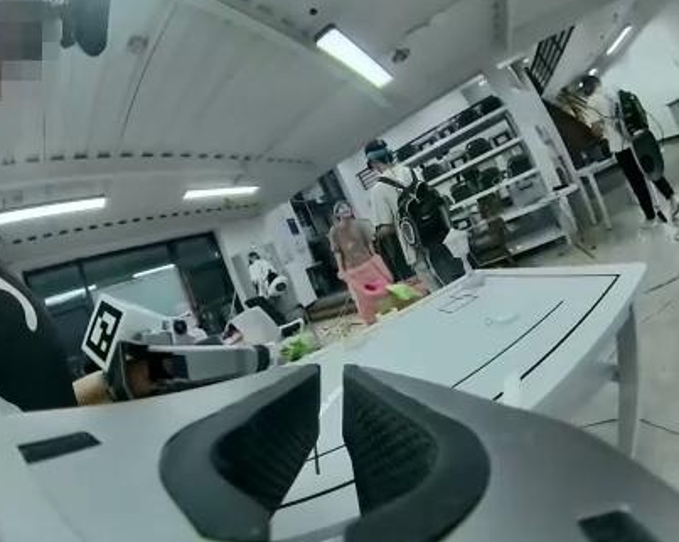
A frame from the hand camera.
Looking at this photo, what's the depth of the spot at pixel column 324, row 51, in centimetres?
about 179.9 centimetres

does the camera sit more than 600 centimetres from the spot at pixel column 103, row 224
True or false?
false

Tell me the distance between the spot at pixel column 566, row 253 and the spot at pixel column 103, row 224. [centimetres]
about 642.1 centimetres

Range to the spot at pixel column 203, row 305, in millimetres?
about 4171 millimetres

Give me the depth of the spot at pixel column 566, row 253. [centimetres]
about 238.7 centimetres

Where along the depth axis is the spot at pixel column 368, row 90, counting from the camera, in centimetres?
about 264.7 centimetres

